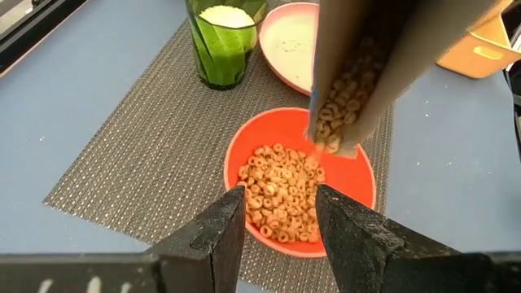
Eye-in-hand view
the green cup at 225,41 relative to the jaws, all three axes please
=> 2.0 in to the left, 2.6 in up, 8.0 in forward
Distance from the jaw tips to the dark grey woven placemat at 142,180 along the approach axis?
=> about 6.3 in
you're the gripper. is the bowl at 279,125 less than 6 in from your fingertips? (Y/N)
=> N
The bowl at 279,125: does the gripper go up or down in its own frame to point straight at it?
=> down
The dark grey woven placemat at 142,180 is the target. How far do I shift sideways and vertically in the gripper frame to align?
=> 5.6 in to the left, 2.9 in down
